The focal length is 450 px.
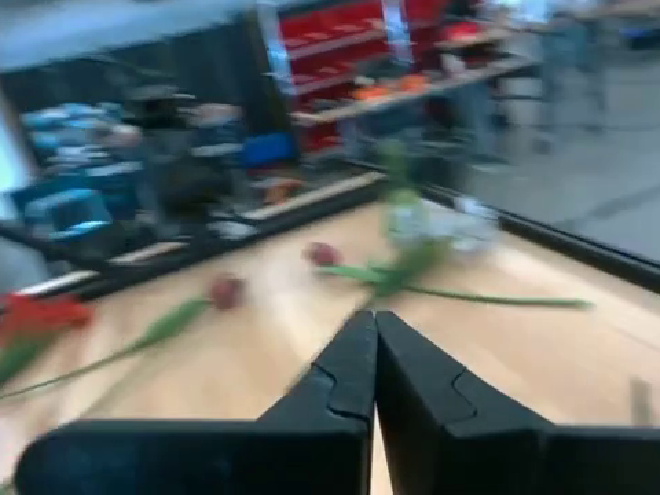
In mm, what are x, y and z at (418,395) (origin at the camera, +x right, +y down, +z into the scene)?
(13, 22, 67)

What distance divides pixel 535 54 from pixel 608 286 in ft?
12.117

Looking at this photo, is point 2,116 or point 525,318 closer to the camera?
point 525,318

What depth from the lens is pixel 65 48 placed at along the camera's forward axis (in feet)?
13.579

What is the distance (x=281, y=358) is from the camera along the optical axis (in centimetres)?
43.1

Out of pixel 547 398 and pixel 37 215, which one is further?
pixel 37 215

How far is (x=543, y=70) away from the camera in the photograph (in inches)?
137.83

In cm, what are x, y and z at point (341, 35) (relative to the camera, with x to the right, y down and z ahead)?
(10.7, -191.4, 400.1)

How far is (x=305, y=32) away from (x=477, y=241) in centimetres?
399.7

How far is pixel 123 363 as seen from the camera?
496mm

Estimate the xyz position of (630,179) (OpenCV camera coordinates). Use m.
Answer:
(1.878, -0.425, 2.736)

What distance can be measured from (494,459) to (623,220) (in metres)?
2.757

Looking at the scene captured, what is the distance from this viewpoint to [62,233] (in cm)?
240.7

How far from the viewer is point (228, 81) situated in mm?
4358

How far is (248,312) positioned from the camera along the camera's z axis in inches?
20.95

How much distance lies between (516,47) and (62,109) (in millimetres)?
3266

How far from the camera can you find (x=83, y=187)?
96.40 inches

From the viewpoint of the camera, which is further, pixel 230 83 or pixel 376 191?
pixel 230 83

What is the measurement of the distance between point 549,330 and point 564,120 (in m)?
4.150

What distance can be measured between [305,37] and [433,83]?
1.466 metres

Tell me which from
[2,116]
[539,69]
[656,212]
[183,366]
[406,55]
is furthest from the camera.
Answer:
[2,116]

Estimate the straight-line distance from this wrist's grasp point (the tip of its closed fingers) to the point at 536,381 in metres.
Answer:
0.270

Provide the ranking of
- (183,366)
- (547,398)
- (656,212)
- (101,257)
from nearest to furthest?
(547,398)
(183,366)
(101,257)
(656,212)

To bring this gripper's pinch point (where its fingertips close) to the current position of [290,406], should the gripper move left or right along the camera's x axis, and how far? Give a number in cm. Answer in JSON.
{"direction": "left", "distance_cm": 1.7}

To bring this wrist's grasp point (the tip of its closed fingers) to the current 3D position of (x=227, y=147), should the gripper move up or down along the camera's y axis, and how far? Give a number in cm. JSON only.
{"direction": "up", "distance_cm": 15.0}

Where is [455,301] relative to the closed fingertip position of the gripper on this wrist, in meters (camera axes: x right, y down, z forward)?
(0.115, 0.036, 0.337)

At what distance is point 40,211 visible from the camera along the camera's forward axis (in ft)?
7.599
